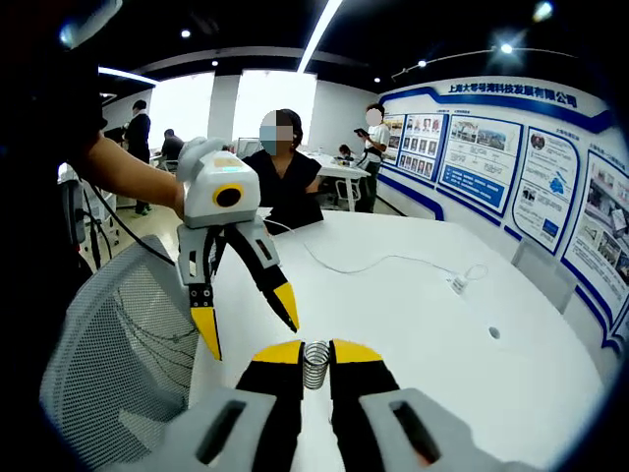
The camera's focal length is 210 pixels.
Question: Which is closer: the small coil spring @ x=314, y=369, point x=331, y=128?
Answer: The small coil spring @ x=314, y=369.

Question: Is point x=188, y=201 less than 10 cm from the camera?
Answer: No.

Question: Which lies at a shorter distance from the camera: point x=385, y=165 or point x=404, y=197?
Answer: Point x=404, y=197.

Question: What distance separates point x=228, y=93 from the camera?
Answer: 329 cm.

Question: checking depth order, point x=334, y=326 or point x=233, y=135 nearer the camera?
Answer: Point x=334, y=326.

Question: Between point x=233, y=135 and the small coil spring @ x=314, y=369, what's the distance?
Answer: 475 cm.

